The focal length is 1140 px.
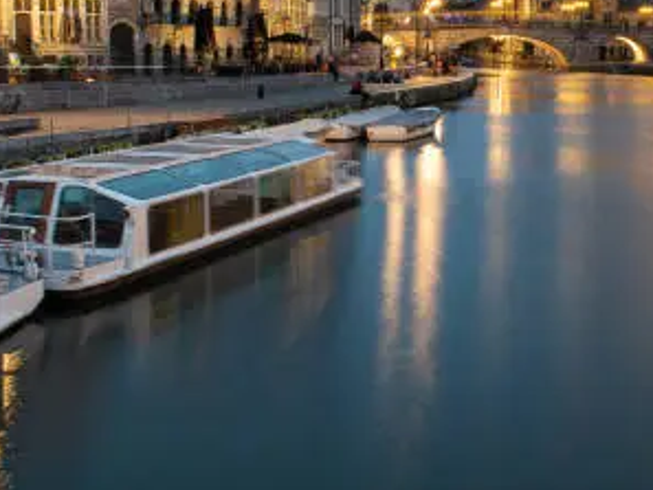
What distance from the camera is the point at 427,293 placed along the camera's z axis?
1763cm

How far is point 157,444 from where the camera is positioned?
11.7 meters

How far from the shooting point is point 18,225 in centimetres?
1675

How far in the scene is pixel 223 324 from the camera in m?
15.9

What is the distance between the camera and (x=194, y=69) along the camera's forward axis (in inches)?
1818

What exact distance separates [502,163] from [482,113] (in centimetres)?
1931

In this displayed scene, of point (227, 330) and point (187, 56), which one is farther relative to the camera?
point (187, 56)

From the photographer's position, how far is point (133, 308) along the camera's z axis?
16444mm

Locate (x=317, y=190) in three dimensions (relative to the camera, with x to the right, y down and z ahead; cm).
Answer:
(-18, -116, 2405)

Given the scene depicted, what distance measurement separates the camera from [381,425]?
12.1m

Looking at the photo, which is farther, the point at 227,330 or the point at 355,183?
the point at 355,183

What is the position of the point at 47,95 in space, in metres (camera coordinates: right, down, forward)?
(-7.50, -4.05, 31.26)

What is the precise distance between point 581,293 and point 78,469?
8.96 metres

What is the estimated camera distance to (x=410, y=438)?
38.6 ft

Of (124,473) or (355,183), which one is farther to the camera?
(355,183)

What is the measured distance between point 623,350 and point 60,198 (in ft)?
27.2

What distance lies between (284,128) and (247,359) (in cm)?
1804

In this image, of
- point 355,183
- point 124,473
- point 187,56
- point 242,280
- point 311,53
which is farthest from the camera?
point 311,53

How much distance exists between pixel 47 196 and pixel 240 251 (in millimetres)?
4245

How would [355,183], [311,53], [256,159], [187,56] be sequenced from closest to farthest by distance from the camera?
1. [256,159]
2. [355,183]
3. [187,56]
4. [311,53]

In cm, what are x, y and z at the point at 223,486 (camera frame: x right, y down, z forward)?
(-93, 219, 1066)

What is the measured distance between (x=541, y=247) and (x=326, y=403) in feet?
30.4

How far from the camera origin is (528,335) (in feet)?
49.7
